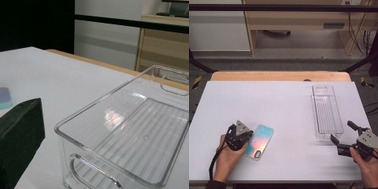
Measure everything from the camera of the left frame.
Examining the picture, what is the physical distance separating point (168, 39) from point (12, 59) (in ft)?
3.876

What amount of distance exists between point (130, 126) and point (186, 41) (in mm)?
1246

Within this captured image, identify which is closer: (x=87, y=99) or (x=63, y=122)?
(x=63, y=122)

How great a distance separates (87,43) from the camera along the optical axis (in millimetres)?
1795

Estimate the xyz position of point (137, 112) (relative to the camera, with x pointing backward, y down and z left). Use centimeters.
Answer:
(-30.3, 3.3, -7.7)

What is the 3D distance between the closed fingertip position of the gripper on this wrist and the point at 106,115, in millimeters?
110

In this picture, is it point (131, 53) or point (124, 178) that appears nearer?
point (124, 178)

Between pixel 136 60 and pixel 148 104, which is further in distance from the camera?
pixel 136 60

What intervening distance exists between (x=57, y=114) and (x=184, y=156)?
0.204 metres

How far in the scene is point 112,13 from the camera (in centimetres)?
147.9

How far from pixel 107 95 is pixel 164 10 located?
1.902 m

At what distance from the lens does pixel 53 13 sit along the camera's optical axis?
1466mm

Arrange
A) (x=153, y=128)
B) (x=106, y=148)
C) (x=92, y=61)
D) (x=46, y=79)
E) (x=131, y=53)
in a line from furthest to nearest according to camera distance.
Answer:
(x=131, y=53)
(x=92, y=61)
(x=46, y=79)
(x=153, y=128)
(x=106, y=148)

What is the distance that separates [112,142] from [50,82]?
237 mm

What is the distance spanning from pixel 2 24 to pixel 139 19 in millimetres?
1018

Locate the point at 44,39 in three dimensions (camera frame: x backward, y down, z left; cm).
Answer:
(-154.3, -48.7, 44.1)

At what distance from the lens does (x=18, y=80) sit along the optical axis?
417 millimetres

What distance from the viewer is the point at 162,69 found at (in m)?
0.315

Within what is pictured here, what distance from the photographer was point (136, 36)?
4.771ft

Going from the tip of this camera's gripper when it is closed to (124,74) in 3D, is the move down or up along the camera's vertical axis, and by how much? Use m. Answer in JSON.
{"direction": "up", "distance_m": 0.064}

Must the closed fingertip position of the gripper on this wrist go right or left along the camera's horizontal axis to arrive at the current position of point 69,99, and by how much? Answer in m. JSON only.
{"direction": "left", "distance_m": 0.064}

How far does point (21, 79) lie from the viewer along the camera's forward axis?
1.401 ft

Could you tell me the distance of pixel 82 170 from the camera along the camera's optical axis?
0.159 meters

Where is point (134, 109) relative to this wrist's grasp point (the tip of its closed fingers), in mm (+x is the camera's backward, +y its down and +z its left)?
(-194, 21, -57)

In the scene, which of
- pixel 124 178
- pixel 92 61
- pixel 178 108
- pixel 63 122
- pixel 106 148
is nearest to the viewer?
pixel 124 178

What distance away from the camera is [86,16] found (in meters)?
1.362

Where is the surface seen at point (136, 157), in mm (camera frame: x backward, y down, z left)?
(-213, 79, -54)
